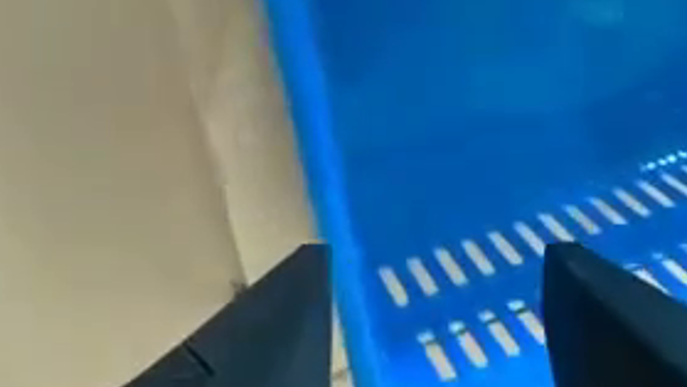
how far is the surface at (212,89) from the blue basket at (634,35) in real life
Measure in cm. 12.3
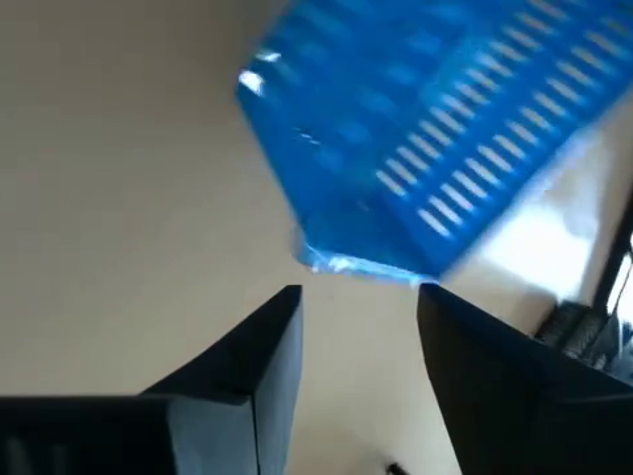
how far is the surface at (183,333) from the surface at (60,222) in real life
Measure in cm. 6.4
